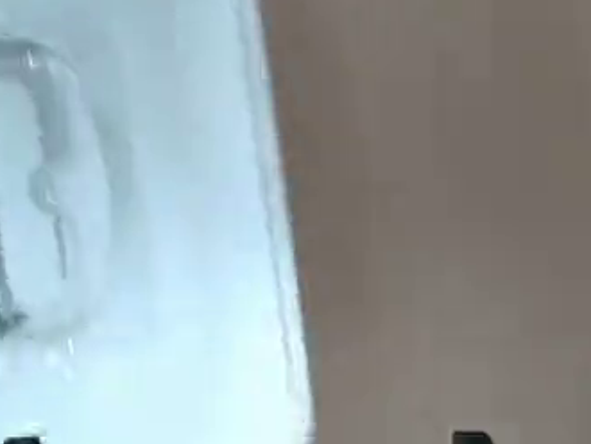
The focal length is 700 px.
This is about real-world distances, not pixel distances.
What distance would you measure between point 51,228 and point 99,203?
22 mm

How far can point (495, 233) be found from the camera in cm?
29.9

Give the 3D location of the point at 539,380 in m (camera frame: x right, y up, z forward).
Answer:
(0.106, -0.069, 0.304)

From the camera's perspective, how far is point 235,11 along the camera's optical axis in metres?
0.282

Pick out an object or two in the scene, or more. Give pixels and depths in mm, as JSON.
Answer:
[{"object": "lid", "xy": [4, 176], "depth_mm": 282}]

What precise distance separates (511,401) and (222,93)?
0.594 ft

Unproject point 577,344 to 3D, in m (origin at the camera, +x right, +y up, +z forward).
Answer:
(0.123, -0.053, 0.304)

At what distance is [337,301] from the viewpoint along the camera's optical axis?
291 millimetres

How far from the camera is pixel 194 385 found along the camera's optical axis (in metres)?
0.288

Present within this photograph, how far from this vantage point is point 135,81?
0.924 feet

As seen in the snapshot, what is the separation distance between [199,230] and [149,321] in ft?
0.141

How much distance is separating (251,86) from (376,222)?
0.253 ft

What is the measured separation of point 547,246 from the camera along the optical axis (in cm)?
30.1

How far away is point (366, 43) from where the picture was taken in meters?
0.289

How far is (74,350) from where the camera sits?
11.27 inches
